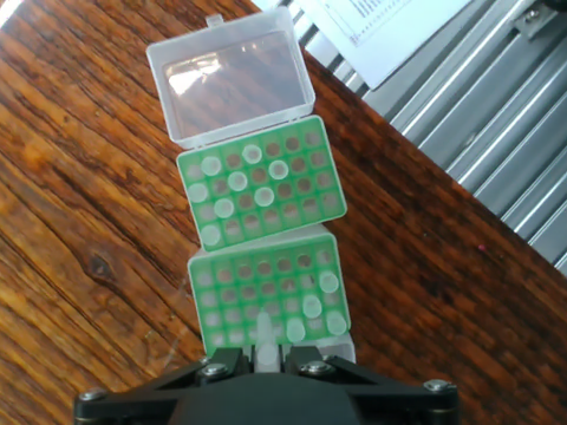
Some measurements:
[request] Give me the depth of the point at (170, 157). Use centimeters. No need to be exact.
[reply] The depth is 56 cm.
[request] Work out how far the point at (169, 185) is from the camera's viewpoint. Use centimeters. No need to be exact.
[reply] I'd say 57 cm.
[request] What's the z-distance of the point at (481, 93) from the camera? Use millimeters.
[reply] Somewhere near 566 mm.
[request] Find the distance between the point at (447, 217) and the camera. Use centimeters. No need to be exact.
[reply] Depth: 58 cm.
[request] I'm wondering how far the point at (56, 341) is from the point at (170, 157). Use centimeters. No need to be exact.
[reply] They're about 24 cm apart.
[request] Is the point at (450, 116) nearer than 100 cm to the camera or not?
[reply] Yes.
